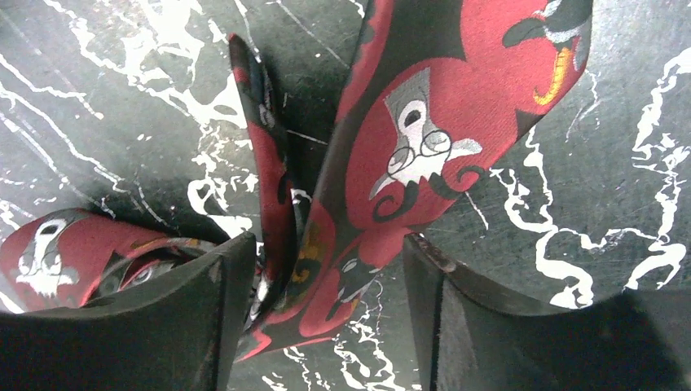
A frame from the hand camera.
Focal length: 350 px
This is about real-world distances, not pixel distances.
| line length pixel column 6, row 155 to pixel column 156, row 157 | 2.9 in. |
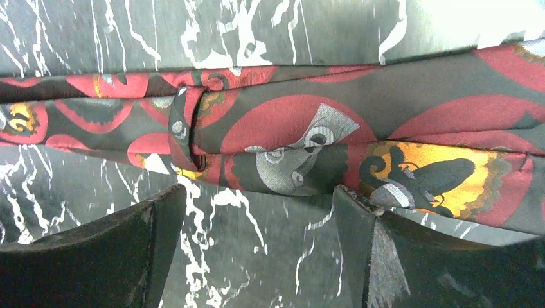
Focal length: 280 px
| line length pixel column 360, row 292 to pixel column 23, row 76 | 9.9 in. |
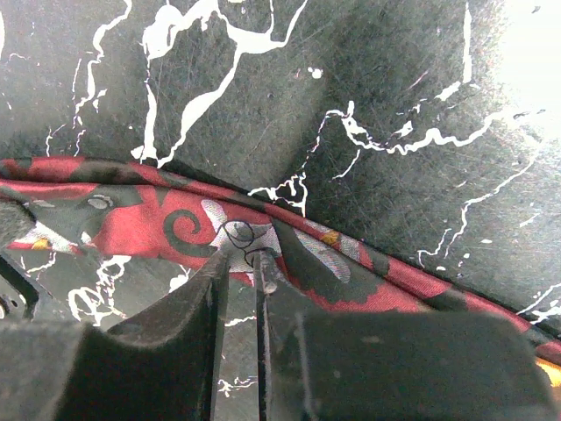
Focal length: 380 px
| line length pixel column 510, row 208 to pixel column 537, row 126 | 0.9 in. |
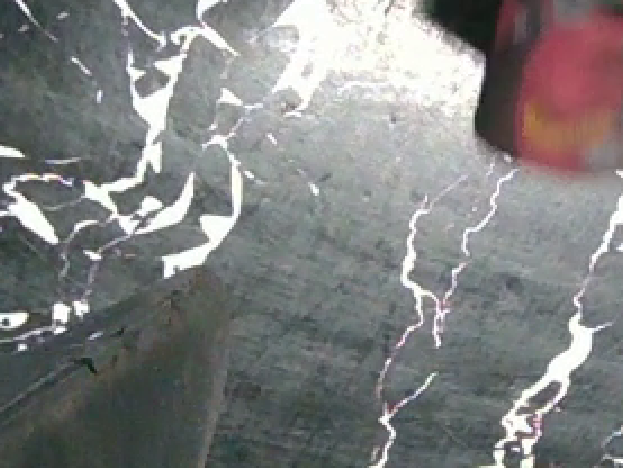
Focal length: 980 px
| line length pixel column 426, row 349 to pixel column 336, row 361 | 0.9 in. |
